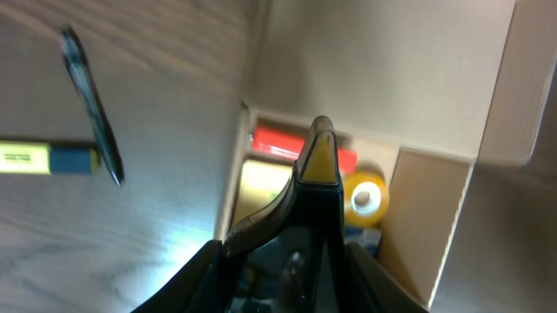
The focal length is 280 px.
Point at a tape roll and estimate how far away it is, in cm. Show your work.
Position in the image: (366, 190)
Edges: (365, 172), (365, 226)
Size in pixels = 226 - 172 = 54 px
Real size ≈ 6.1 cm
Depth = focal length * real size / size in pixels = 280 * 6.1 / 54 = 31.6 cm
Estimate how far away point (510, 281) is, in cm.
38.8
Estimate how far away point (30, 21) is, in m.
0.240
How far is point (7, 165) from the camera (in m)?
0.239
